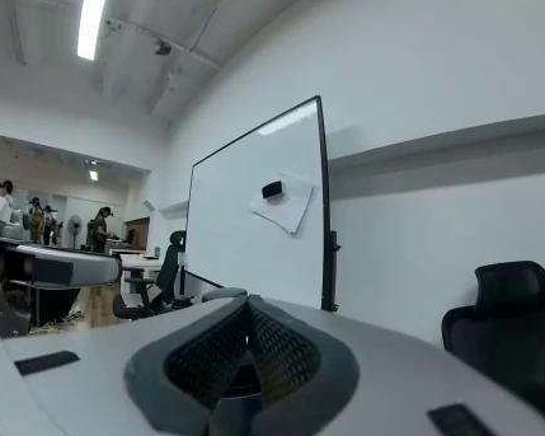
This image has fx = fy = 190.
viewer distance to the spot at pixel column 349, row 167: 0.90 m
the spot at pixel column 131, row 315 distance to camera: 1.28 m
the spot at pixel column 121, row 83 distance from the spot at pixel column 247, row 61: 2.07 m
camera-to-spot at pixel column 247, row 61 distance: 1.44 m
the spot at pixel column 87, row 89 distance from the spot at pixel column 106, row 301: 3.26 m
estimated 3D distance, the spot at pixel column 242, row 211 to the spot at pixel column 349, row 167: 0.59 m
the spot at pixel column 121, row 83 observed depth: 1.89 m
